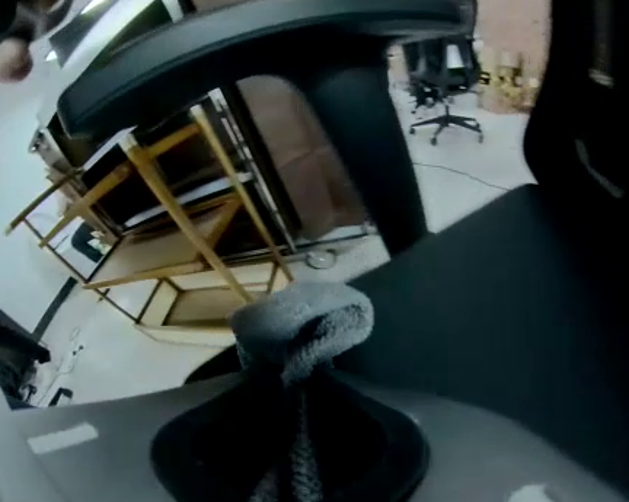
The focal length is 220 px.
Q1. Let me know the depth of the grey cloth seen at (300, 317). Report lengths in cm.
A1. Roughly 9.9 centimeters.

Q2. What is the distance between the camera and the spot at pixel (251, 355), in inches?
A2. Maybe 3.8 inches.

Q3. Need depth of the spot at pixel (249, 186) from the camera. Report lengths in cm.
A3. The camera is 63.3 centimeters from the spot at pixel (249, 186).

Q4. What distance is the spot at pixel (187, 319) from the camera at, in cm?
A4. About 80.5 centimeters.

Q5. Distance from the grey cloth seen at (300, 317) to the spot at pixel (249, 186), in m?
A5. Around 0.609 meters, point to point.

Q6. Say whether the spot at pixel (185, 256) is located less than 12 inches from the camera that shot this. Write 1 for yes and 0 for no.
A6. 0

